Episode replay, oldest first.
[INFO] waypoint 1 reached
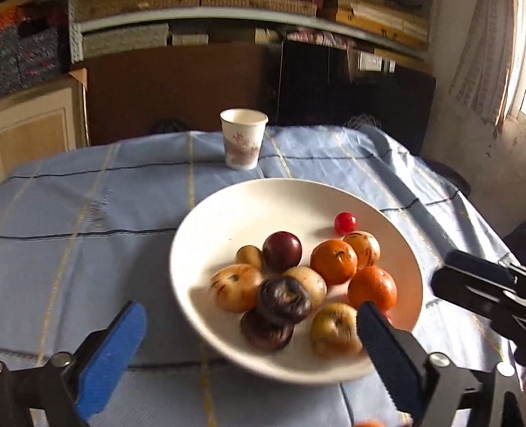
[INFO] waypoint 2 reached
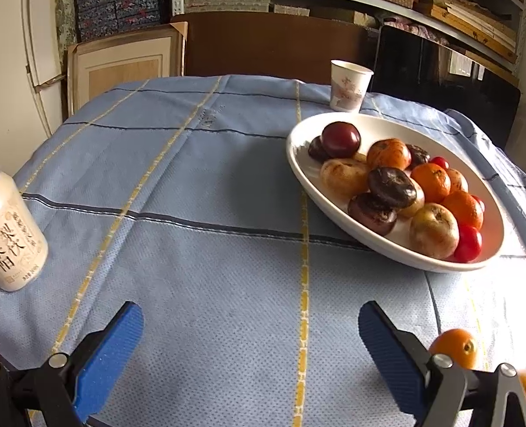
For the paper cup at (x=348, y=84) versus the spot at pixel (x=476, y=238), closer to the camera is the spot at pixel (x=476, y=238).
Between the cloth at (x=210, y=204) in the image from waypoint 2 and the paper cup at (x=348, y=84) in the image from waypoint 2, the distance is three hundred nineteen millimetres.
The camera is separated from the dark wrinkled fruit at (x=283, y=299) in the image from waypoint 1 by one hundred ninety millimetres.
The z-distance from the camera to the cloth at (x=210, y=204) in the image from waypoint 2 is two hundred thirty-three millimetres.
